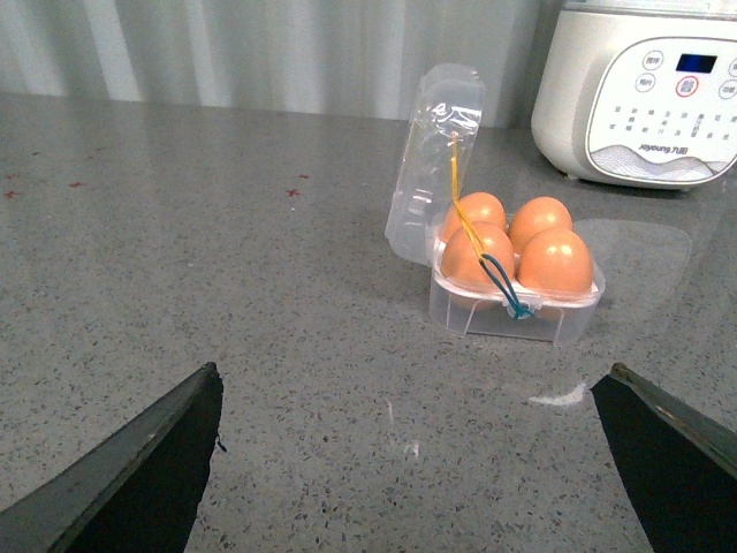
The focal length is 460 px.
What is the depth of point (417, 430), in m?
0.209
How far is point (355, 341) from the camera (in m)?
0.259
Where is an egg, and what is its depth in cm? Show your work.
Location: (556, 264)
Opposite edges: (520, 258), (592, 262)
Apparent size = √((592 - 520)² + (262 - 258)²) = 72 px
True size ≈ 3.8 cm
Distance from the camera = focal length · true size / apparent size = 460 · 3.8 / 72 = 24.3 cm
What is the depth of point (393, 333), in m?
0.267
